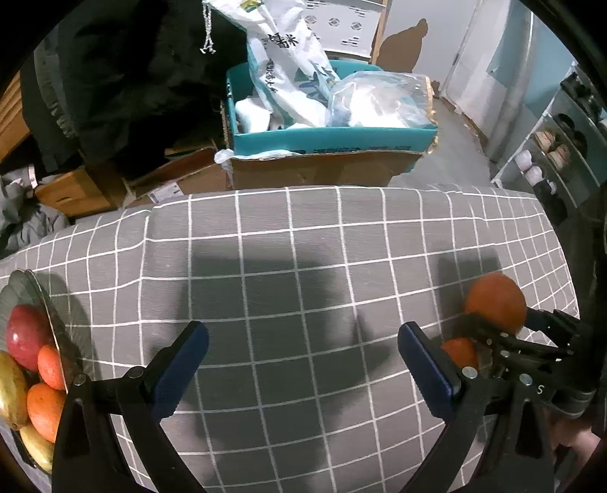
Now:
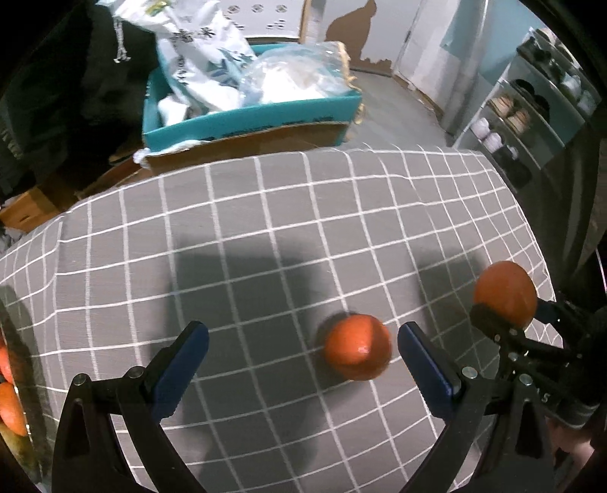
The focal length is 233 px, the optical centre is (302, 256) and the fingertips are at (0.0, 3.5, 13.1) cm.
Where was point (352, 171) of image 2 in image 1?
[451, 211]
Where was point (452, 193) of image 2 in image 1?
[513, 235]
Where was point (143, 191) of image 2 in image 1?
[266, 201]
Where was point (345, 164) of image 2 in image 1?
[447, 205]
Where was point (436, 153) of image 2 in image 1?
[503, 196]
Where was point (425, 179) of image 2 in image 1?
[495, 222]
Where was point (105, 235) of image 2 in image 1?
[211, 241]
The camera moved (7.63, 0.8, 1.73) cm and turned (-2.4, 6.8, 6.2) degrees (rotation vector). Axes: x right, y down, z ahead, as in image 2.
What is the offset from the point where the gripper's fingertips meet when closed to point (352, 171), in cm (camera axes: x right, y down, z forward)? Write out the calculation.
In image 1: (451, 211)
Lens distortion: too large to triangulate
Depth ≈ 19.8 cm
Right of the camera ≈ 4.6 cm
Down from the camera ≈ -7.6 cm
From the fingertips = (right, down, depth) − fingertips = (4.6, -7.6, 19.8) − (0.0, 3.5, 13.1) = (4.6, -11.1, 6.7) cm
Would the fingertips close on that exact spot? no
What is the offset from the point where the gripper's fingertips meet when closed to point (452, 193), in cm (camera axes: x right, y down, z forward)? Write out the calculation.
In image 1: (513, 235)
Lens distortion: too large to triangulate
Depth ≈ 23.9 cm
Right of the camera ≈ 18.8 cm
Down from the camera ≈ -7.8 cm
From the fingertips = (right, down, depth) − fingertips = (18.8, -7.8, 23.9) − (0.0, 3.5, 13.1) = (18.8, -11.3, 10.8) cm
Would the fingertips close on that exact spot? no
